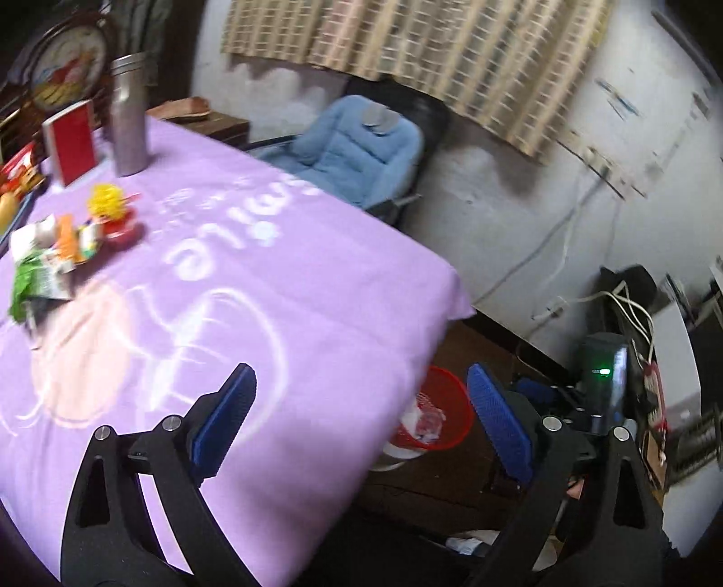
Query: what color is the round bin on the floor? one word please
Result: red
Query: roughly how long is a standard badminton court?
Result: a standard badminton court is 13.4 metres long.
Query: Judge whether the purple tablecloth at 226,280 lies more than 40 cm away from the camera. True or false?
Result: False
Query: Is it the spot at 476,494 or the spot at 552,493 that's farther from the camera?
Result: spot at 476,494
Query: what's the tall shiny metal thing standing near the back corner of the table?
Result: it looks like a metal bottle or flask.
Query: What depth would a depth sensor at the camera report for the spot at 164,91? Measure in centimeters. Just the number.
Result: 98
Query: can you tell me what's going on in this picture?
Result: a two-jawed gripper is held up in a cluttered room, in front of a cloth-covered table with small items on it, a padded chair, a patterned curtain and a bin on the floor.
